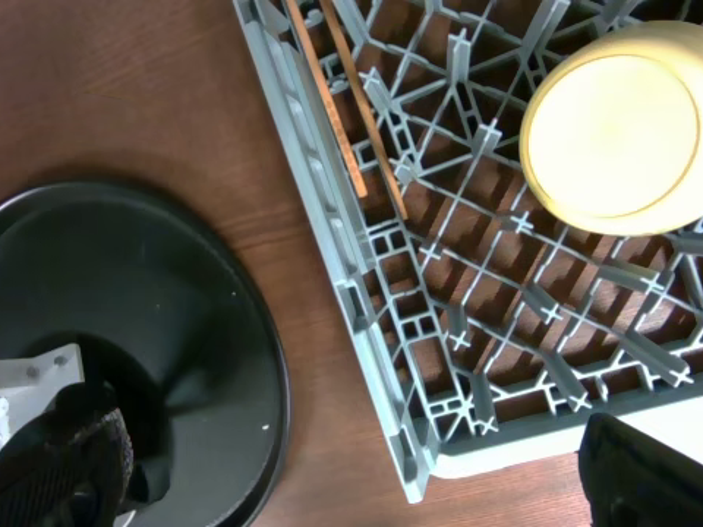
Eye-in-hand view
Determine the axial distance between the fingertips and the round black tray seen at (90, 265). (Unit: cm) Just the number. 31.1
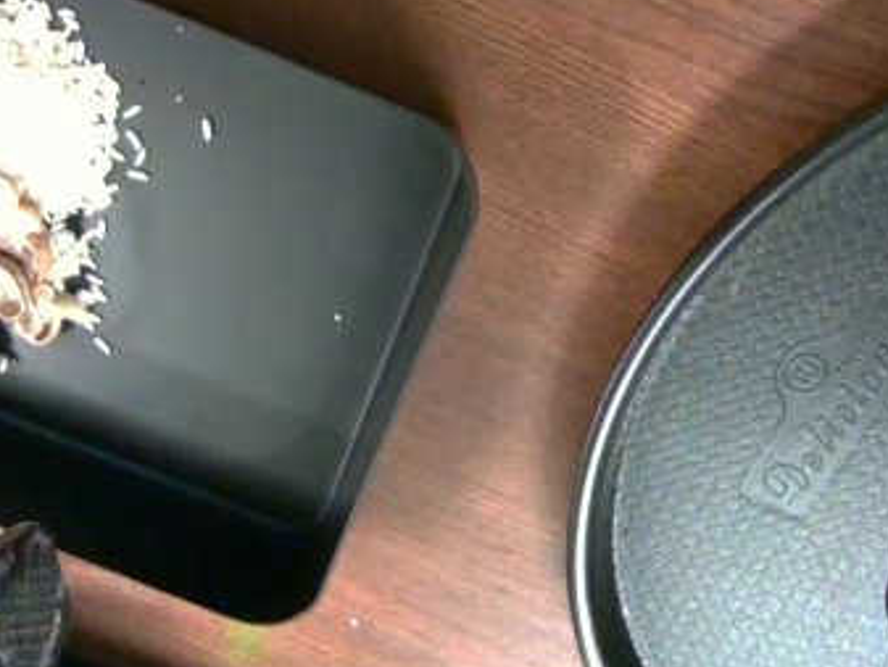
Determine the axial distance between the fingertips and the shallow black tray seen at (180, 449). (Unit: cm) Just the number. 18.2
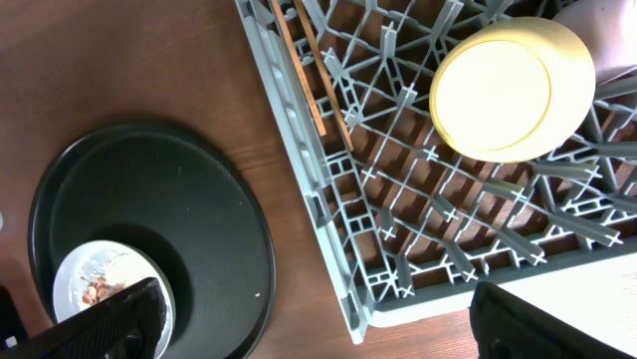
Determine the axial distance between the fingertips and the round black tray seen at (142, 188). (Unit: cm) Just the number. 30.6
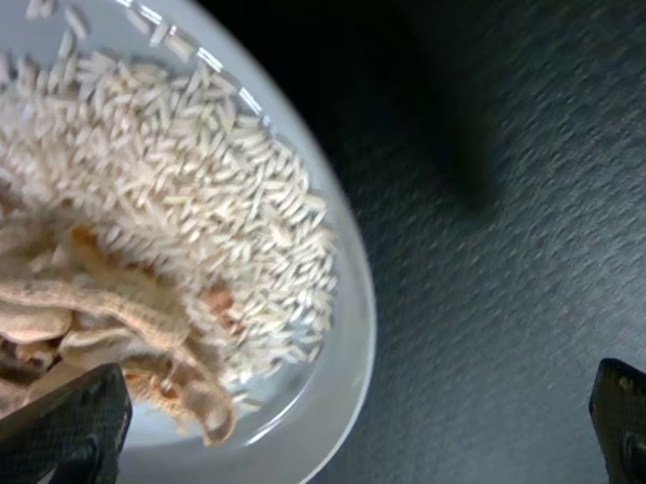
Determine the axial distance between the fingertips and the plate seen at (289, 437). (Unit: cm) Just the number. 3.1
